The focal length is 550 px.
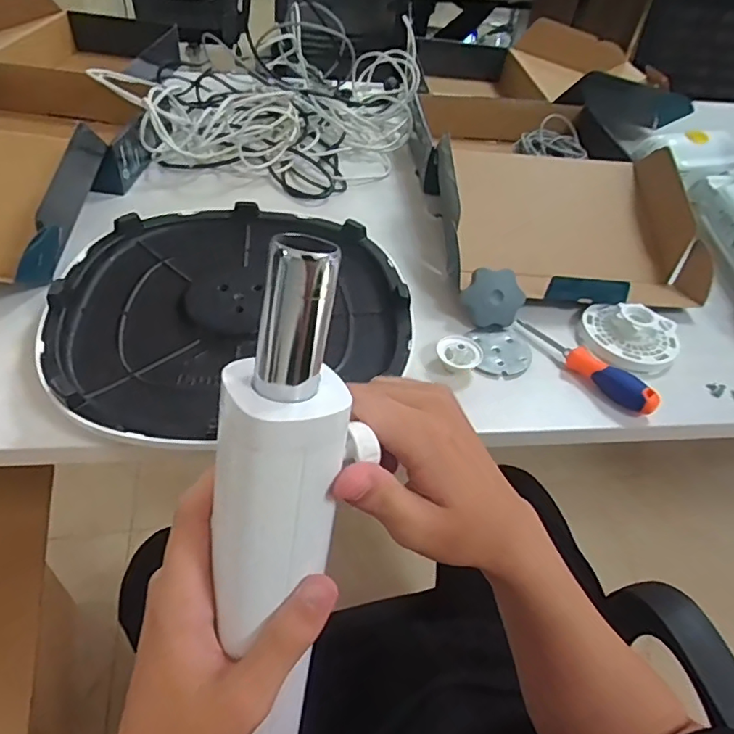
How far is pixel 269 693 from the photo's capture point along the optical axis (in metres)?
0.23

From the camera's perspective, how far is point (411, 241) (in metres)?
0.80

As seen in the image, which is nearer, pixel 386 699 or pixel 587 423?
pixel 386 699

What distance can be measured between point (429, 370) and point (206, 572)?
407mm

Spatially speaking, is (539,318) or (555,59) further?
(555,59)

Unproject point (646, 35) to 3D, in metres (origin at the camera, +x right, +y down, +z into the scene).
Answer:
(0.860, -1.018, 1.699)

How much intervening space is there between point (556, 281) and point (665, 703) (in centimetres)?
48.3

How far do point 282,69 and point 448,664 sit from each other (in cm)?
105.6

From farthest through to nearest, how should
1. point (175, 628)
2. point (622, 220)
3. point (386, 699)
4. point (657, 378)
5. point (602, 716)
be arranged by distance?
point (622, 220) → point (657, 378) → point (386, 699) → point (602, 716) → point (175, 628)

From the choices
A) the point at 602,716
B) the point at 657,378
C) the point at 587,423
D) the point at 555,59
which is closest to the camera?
the point at 602,716

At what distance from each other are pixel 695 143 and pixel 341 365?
0.75 metres

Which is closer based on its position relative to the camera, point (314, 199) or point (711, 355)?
point (711, 355)

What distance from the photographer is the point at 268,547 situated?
22.2cm

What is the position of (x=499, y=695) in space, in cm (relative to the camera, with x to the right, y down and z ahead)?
(10.9, 27.1, 45.6)

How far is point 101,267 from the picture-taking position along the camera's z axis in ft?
2.19

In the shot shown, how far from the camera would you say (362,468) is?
8.70 inches

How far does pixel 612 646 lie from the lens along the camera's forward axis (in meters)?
0.35

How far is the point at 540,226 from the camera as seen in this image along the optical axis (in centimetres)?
91.0

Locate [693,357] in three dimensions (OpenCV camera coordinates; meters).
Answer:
(0.387, -0.011, 0.657)

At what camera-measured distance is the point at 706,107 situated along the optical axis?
1.05 metres

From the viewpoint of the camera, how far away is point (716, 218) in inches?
33.43

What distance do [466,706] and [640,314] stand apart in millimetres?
473

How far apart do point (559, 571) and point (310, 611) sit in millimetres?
174
